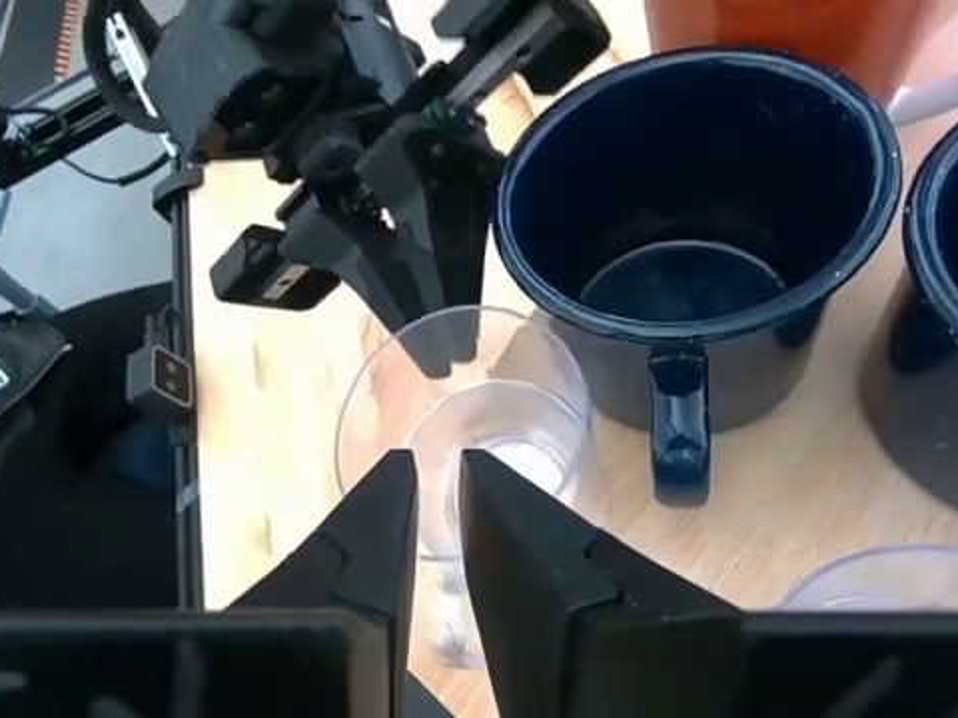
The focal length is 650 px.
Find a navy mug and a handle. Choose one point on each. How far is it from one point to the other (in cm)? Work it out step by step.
Navy mug: pixel (697, 200), depth ≈ 23.7 cm
Handle: pixel (679, 367), depth ≈ 17.4 cm
Offset across the image ≈ 7.1 cm
Depth offset = 23.7 − 17.4 = 6.3 cm
Total distance = √(offset across the image² + depth offset²) = √(7.1² + 6.3²) = 9.5 cm
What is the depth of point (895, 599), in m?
0.188
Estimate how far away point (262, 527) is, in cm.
44.8
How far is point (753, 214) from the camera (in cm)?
23.0
